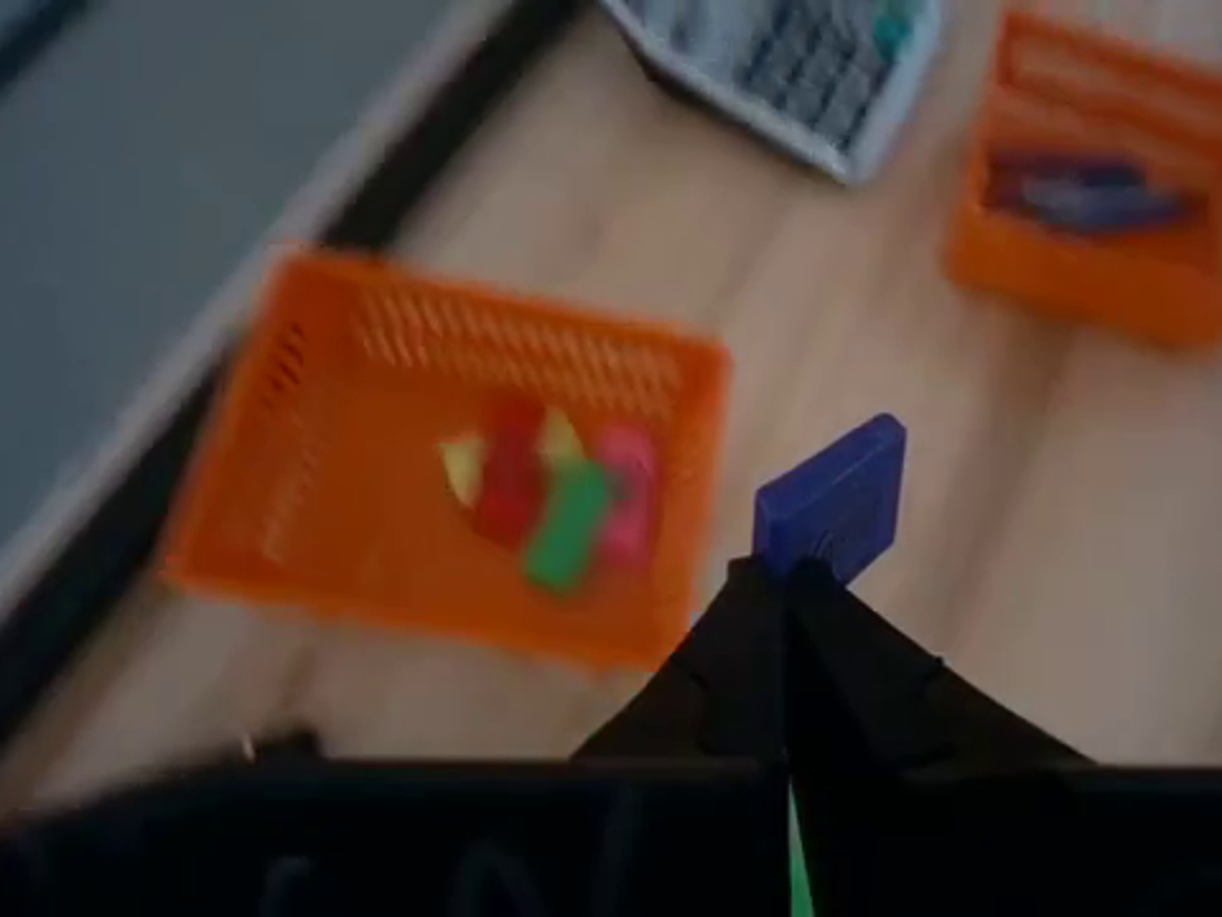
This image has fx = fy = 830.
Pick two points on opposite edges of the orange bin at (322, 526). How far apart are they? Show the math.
Actual span: about 15.1 cm
Edges: (216, 412), (706, 509)
Apparent span = sqrt((706 - 216)^2 + (509 - 412)^2) = 500 px
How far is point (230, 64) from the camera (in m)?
1.22
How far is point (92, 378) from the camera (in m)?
1.06
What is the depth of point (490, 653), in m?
0.29
